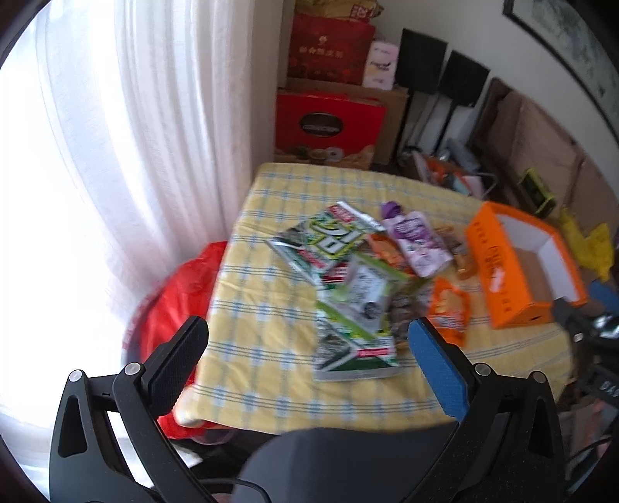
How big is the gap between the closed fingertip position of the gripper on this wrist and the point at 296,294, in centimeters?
12.3

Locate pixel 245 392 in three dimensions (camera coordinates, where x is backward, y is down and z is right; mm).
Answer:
(-186, 130, -57)

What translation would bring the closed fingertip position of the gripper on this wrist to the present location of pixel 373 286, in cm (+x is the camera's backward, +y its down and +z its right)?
(-9.4, 0.1, 6.5)

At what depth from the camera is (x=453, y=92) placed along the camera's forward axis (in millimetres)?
664

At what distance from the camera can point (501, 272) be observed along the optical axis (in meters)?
0.237

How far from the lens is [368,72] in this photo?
0.550 m

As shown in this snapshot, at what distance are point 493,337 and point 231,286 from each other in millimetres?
335

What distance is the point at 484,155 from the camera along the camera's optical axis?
782 millimetres

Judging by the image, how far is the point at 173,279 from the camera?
1.215 feet

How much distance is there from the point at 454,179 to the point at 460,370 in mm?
839

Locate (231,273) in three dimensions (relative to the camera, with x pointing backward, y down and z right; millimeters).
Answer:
(-264, 27, -87)

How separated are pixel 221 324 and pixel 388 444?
0.637ft

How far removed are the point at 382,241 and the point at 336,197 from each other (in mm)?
108

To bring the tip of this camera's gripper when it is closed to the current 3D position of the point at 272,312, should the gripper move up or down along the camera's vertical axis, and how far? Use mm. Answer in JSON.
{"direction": "down", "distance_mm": 29}

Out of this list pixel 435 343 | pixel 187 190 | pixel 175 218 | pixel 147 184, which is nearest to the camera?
pixel 435 343

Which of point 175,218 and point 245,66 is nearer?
point 245,66

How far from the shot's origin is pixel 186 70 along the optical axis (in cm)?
19.7

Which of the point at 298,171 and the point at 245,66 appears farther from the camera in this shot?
the point at 298,171

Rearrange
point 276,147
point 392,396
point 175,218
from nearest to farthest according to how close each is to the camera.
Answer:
point 392,396 → point 175,218 → point 276,147

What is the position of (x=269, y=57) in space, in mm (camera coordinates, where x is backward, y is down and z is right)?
(-322, -343, -67)

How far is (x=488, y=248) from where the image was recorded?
271mm

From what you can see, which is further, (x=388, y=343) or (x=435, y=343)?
(x=388, y=343)

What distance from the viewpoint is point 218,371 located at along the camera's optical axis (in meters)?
0.195

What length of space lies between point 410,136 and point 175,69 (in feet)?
3.582

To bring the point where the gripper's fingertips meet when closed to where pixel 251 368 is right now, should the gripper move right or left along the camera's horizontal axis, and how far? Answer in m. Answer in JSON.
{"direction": "left", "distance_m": 0.052}

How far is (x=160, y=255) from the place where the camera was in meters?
0.382

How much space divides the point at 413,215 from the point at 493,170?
779 millimetres
